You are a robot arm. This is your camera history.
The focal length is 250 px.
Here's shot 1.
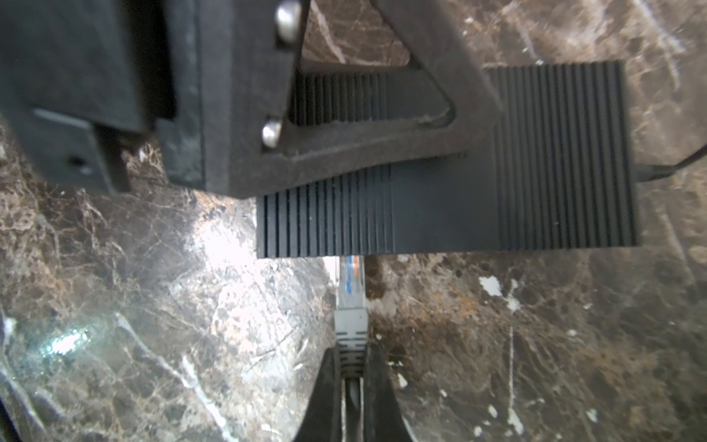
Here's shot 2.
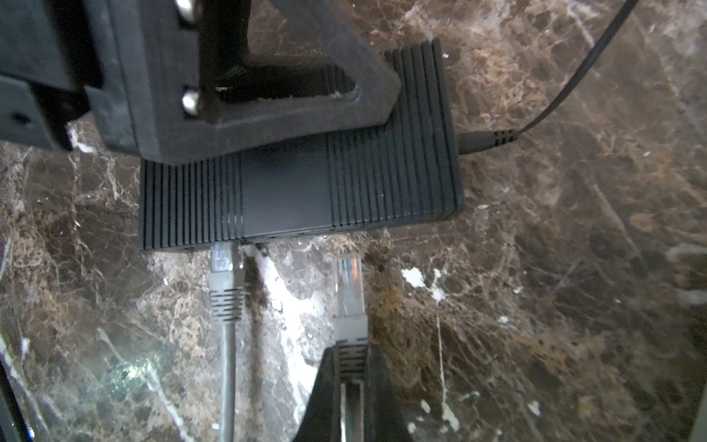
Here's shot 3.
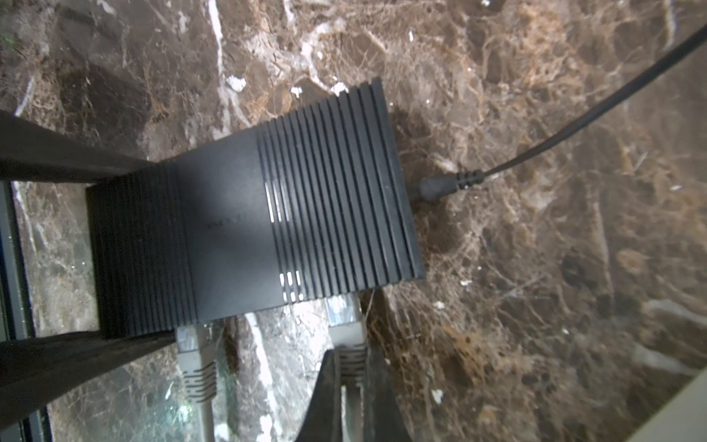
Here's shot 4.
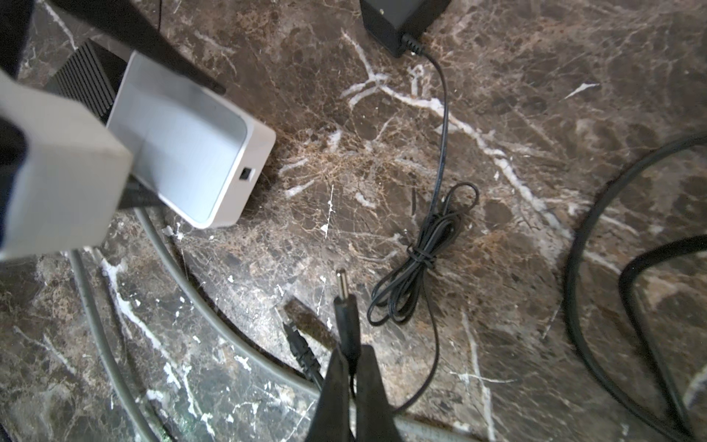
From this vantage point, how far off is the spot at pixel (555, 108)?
14.7 cm
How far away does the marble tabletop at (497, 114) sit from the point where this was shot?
15.4 cm
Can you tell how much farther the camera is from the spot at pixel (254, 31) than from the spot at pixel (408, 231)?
4.0 cm
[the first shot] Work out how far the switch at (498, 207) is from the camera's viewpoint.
8.9 cm
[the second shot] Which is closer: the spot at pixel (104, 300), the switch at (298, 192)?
the switch at (298, 192)
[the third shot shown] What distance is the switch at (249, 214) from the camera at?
9.3 cm
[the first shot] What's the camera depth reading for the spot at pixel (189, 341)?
11.6 cm
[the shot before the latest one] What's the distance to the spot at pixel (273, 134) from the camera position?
9.2 cm
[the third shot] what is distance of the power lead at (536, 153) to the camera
9.2 cm
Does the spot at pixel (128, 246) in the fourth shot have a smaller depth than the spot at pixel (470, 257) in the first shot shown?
no
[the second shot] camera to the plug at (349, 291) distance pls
9.7 cm
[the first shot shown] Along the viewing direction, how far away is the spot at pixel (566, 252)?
11.5 cm
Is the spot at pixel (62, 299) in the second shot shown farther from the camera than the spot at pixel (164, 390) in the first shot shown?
yes
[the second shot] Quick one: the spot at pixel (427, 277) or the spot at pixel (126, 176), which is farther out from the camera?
the spot at pixel (126, 176)
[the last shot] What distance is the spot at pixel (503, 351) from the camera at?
14.0 cm
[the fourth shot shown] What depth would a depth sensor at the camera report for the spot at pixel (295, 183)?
17.7 cm
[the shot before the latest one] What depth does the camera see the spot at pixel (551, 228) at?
9.5 cm
